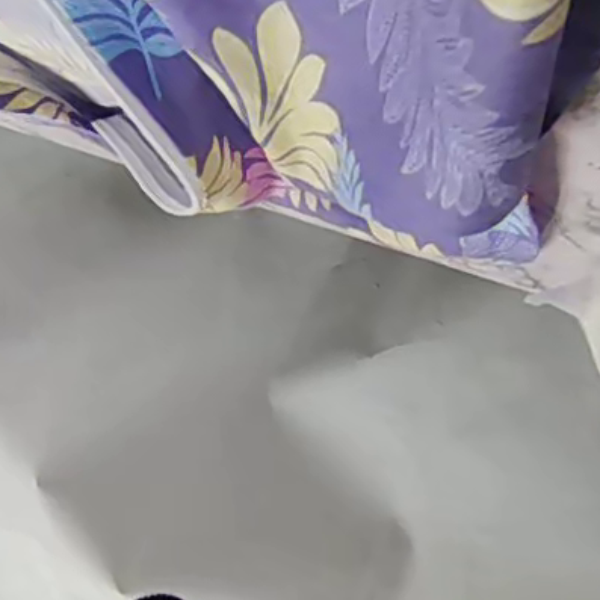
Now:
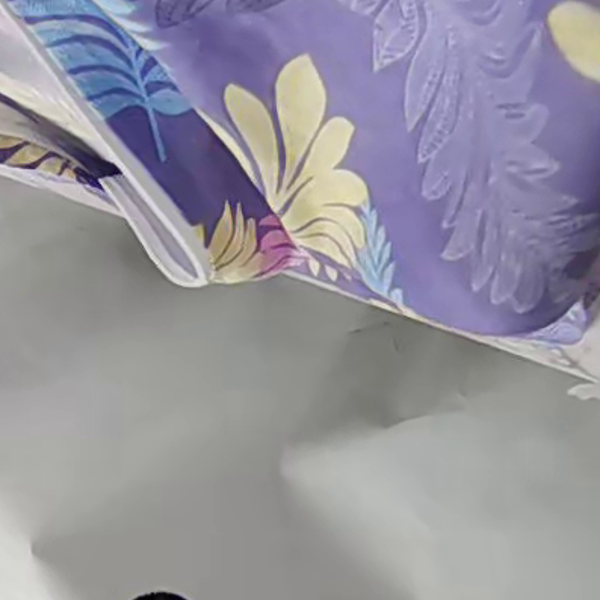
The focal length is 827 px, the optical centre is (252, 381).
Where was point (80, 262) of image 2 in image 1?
[69, 207]
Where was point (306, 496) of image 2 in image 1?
[292, 424]
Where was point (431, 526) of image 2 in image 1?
[411, 447]
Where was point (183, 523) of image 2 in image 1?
[177, 453]
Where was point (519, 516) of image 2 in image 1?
[493, 434]
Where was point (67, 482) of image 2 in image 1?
[66, 418]
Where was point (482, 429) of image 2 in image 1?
[457, 355]
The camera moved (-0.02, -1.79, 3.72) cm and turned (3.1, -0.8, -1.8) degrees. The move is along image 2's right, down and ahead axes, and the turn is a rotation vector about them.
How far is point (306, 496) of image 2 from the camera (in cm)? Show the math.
Match in image 1: (292, 424)
Lens distortion: small
With the camera's turn undone = (292, 424) rotated by (-3.1, 0.8, 1.8) degrees = (302, 471)
Shift in y = 471 - 496 = -25 px
Pixels from centre = 471 - 381 = 90 px
Depth = (focal length · move down - pixels from centre · move ahead) / shift = (827 · (-1.79) - 90 · 3.72) / (-25) = (-1480.33 - 334.8) / (-25) = -1815.13 / (-25) = 72.6 cm
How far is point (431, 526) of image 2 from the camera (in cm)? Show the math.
Match in image 1: (411, 447)
Lens distortion: small
With the camera's turn undone = (411, 447) rotated by (-3.1, 0.8, 1.8) degrees = (421, 498)
Shift in y = 498 - 526 = -28 px
Pixels from centre = 498 - 381 = 117 px
Depth = (focal length · move down - pixels from centre · move ahead) / shift = (827 · (-1.79) - 117 · 3.72) / (-28) = (-1480.33 - 435.24) / (-28) = -1915.57 / (-28) = 68.4 cm
